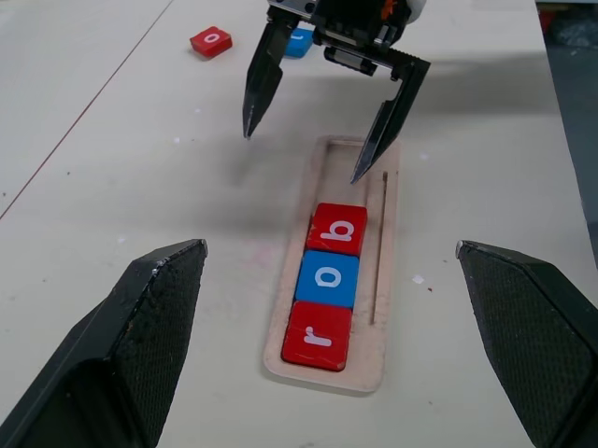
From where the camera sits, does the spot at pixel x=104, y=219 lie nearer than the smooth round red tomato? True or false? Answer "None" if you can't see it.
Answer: None
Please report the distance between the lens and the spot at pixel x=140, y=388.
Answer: 0.064 metres
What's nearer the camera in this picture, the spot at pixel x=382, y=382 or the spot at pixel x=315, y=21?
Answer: The spot at pixel x=382, y=382
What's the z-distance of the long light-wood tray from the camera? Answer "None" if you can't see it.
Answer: 0.198 metres
